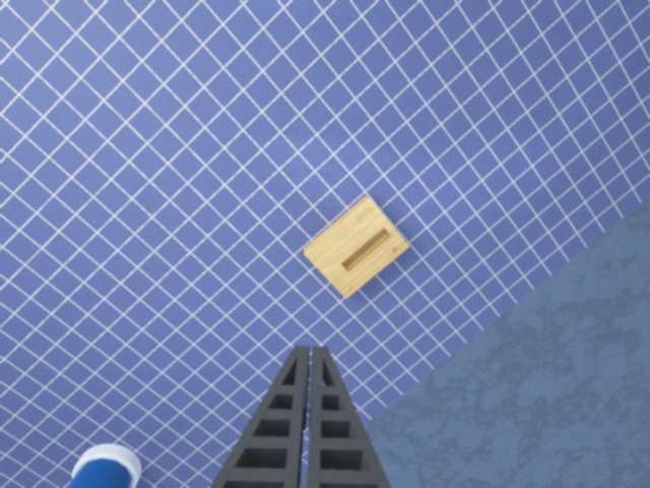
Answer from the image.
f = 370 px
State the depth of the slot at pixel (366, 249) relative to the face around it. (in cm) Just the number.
1.6
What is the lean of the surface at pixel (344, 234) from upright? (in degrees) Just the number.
90
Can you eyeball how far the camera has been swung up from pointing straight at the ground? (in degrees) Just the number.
17
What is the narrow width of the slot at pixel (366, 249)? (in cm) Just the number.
1.6
